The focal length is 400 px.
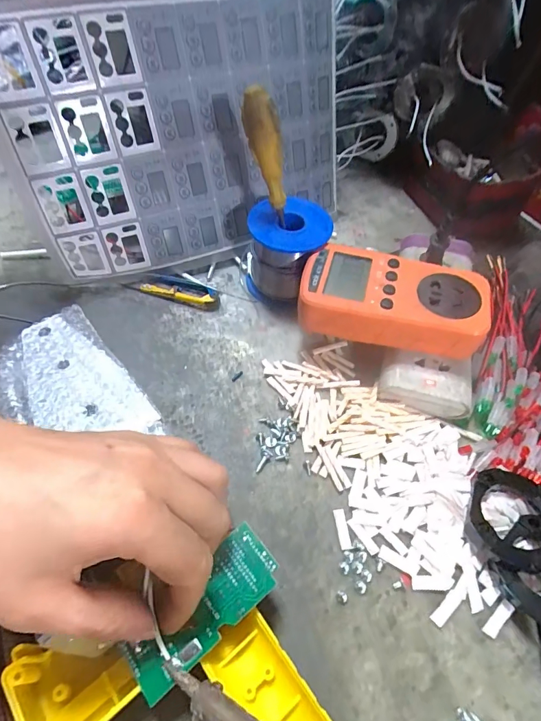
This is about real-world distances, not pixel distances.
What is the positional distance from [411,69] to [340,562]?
1.491 feet

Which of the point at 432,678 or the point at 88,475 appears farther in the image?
the point at 432,678

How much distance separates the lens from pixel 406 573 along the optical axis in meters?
0.233

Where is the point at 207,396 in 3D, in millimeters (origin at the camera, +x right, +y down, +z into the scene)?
(-46, 26, 293)

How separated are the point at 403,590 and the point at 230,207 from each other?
311 millimetres

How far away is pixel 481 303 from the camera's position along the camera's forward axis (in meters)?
0.270

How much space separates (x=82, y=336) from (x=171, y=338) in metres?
0.064

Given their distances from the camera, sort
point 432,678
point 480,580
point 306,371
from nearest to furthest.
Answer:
point 432,678, point 480,580, point 306,371

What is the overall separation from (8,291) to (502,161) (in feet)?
1.617

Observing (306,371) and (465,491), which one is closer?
(465,491)

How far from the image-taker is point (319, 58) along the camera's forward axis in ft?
1.105

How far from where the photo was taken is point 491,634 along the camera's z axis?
219 mm

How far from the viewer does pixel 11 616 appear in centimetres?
14.1

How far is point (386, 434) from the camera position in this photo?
0.914ft

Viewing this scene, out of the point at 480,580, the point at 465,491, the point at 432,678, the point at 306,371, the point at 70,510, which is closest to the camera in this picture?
the point at 70,510

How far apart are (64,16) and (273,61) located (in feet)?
0.511

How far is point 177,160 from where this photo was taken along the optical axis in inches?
12.25

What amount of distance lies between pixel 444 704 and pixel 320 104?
1.407ft

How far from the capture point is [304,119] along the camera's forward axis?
344 mm

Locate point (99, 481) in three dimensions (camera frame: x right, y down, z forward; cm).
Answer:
(-6.3, 4.5, 14.9)

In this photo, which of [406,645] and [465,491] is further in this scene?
[465,491]

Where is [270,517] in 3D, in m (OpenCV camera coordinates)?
(0.000, 0.096, 0.247)

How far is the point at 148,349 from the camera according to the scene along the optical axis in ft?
1.029
